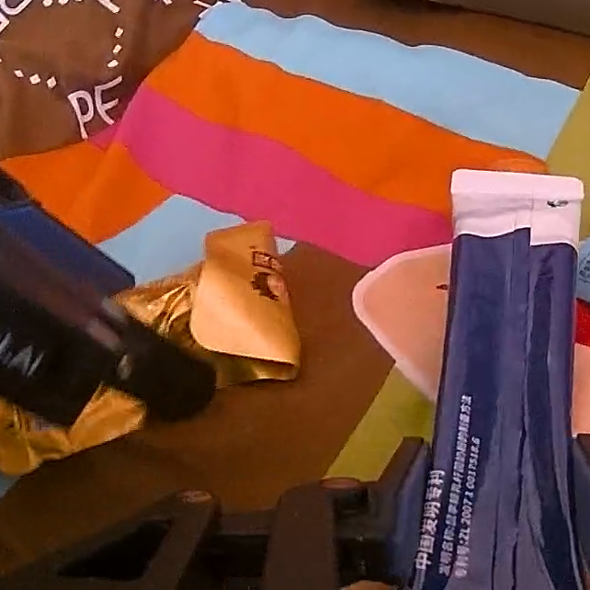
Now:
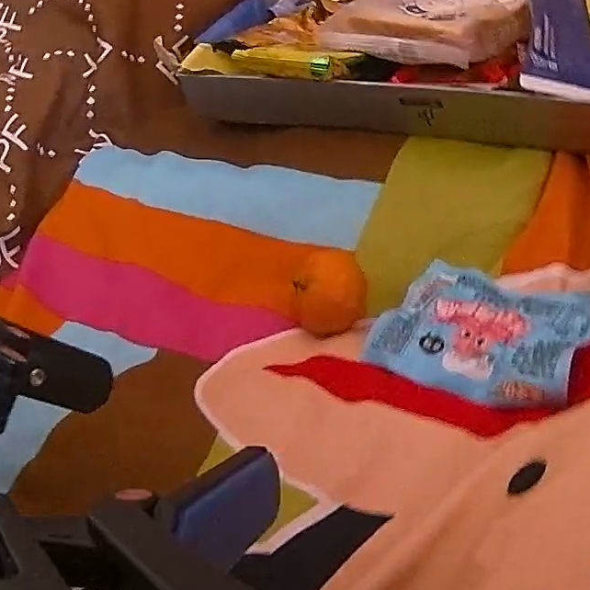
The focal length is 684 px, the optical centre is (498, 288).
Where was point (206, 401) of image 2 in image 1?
[368, 314]
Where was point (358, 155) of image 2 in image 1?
[551, 54]
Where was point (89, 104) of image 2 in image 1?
out of view
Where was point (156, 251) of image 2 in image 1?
[297, 124]
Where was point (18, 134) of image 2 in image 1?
out of view
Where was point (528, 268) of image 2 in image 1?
out of view
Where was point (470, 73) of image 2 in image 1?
out of view
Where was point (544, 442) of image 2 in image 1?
out of view
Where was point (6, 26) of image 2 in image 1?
out of view
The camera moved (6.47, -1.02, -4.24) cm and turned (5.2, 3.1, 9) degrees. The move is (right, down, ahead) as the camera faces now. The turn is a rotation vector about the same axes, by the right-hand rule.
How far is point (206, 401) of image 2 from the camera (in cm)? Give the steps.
Match in image 1: (368, 314)
Lens distortion: too large to triangulate
Estimated depth ≈ 24.0 cm
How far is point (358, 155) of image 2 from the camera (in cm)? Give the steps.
Match in image 1: (551, 54)
Lens distortion: too large to triangulate
Estimated depth ≈ 34.1 cm
